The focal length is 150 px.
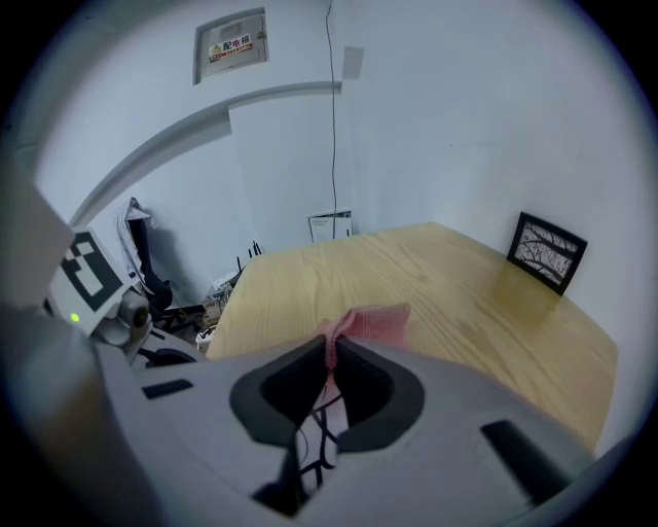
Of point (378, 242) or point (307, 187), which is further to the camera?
point (307, 187)

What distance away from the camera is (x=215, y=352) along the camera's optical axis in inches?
6.50

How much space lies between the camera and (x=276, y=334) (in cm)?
19.0

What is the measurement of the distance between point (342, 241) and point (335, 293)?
0.206m

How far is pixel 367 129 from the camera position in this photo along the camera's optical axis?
2.304 feet

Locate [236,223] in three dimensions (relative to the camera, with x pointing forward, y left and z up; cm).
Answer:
(97.7, 65.7, 24.5)

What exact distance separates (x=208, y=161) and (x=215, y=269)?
810mm

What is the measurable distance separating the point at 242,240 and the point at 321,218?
1.964 feet

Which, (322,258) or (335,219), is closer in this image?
(322,258)

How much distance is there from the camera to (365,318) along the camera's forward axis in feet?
0.381

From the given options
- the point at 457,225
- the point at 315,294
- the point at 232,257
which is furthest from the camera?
the point at 232,257

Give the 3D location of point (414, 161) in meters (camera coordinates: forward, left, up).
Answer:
(0.473, -0.309, 0.359)

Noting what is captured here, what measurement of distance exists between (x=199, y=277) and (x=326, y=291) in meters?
1.404

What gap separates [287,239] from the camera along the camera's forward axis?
40.44 inches

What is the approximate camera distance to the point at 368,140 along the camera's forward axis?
2.401 feet

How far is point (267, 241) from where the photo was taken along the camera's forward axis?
3.314 ft

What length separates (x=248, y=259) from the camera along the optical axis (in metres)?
1.096

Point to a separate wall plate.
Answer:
[231,46]
